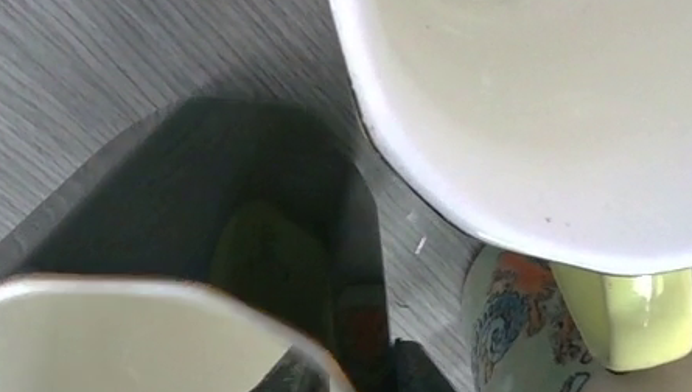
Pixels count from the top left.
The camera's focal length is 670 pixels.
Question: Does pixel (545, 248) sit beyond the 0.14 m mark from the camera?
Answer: No

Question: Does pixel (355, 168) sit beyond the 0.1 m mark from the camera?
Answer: Yes

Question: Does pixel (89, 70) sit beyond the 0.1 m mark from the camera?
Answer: Yes

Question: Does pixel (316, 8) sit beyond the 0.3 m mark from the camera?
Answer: No

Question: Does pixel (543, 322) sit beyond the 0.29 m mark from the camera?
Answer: No

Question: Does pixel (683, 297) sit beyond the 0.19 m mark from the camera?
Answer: No

